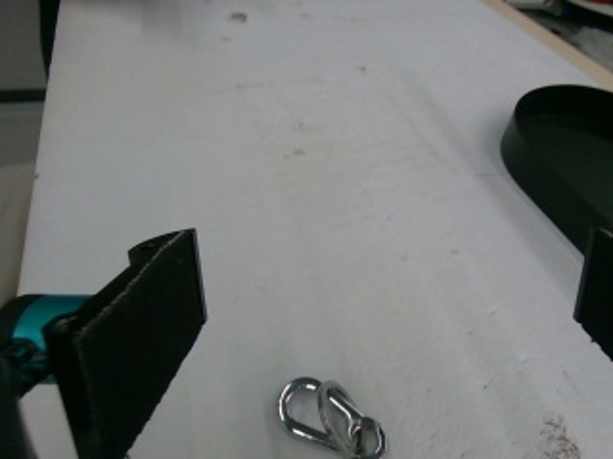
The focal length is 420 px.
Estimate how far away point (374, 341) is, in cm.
20.4
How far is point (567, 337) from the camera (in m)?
0.217
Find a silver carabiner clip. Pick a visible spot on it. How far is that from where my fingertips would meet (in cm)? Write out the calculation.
Where the fingertips would meet: pixel (377, 253), depth ≈ 11.2 cm
Silver carabiner clip: pixel (355, 437), depth ≈ 16.9 cm
Ahead = object depth − fingertip depth = 16.9 − 11.2 = 5.7 cm
Right of the fingertips ≈ -0.5 cm
Down from the fingertips ≈ 7.9 cm
Total distance = √(ahead² + right² + down²) = √(5.7² + (-0.5)² + 7.9²) = 9.8 cm
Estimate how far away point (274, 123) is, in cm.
31.7
